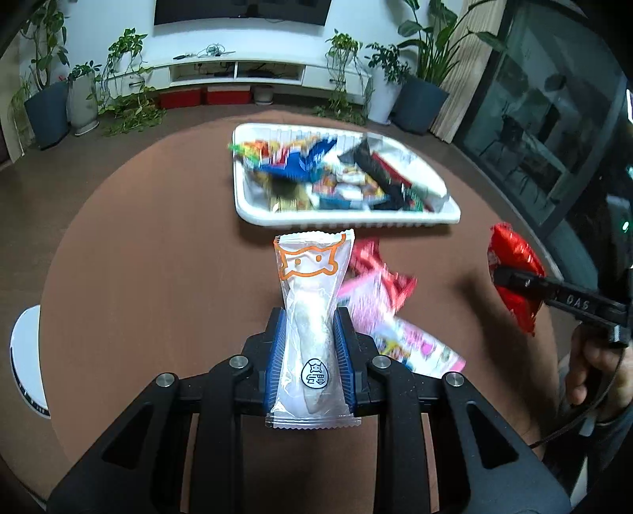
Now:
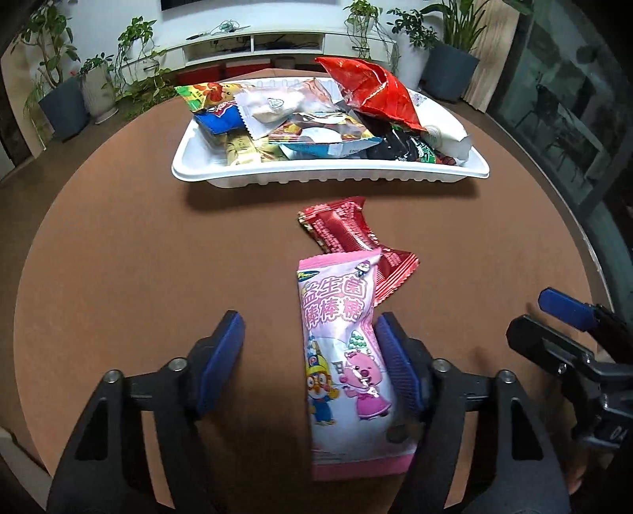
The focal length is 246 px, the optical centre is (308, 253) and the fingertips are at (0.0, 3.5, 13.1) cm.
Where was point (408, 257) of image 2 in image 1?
[411, 280]
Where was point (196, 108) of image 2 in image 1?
[255, 163]
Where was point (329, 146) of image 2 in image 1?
[352, 200]
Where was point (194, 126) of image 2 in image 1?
[241, 171]
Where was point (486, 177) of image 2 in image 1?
[457, 222]
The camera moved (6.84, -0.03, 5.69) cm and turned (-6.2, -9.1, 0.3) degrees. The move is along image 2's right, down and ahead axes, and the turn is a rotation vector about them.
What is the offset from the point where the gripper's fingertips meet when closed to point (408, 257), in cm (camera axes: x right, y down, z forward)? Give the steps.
Same point in image 1: (411, 280)
Lens distortion: too large to triangulate
Estimated depth ~ 13.5 cm
Right of the camera ~ 5.9 cm
Down from the camera ~ 0.2 cm
From the fingertips = (right, down, depth) - fingertips = (5.9, 0.2, 13.5) - (0.0, 3.5, 13.1) = (5.9, -3.3, 0.4) cm
Would the fingertips close on that exact spot? no
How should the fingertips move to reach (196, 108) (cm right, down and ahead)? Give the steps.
Same point in image 1: (255, 163)
Lens distortion: too large to triangulate
Estimated depth ~ 17.5 cm
Right of the camera ~ -10.0 cm
Down from the camera ~ -13.1 cm
From the fingertips = (right, down, depth) - fingertips = (-10.0, -13.1, 17.5) - (0.0, 3.5, 13.1) = (-10.0, -16.6, 4.4) cm
Would the fingertips close on that exact spot? no
